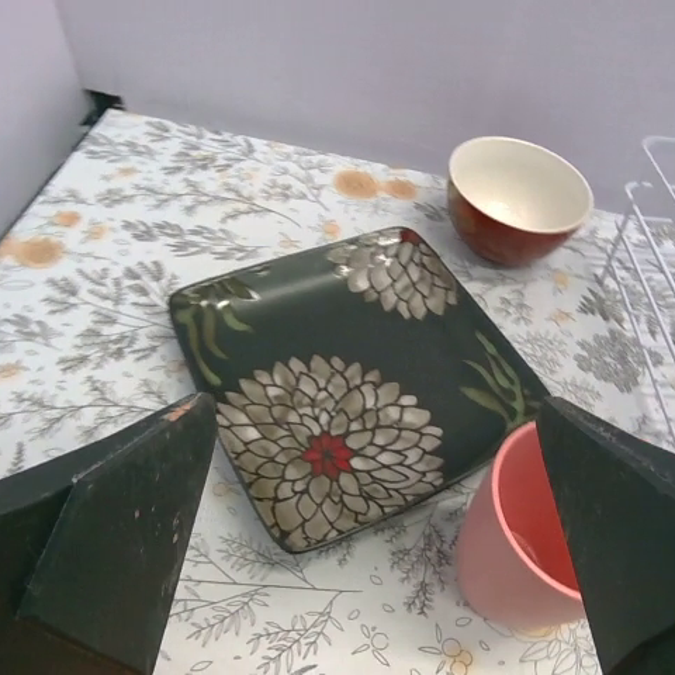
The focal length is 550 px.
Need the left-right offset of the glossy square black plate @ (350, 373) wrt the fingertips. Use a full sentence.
The side offset from the fingertips to the glossy square black plate @ (350, 373) works out to 1.9 cm to the left.
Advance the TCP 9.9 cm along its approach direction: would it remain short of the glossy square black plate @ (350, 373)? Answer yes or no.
Yes.
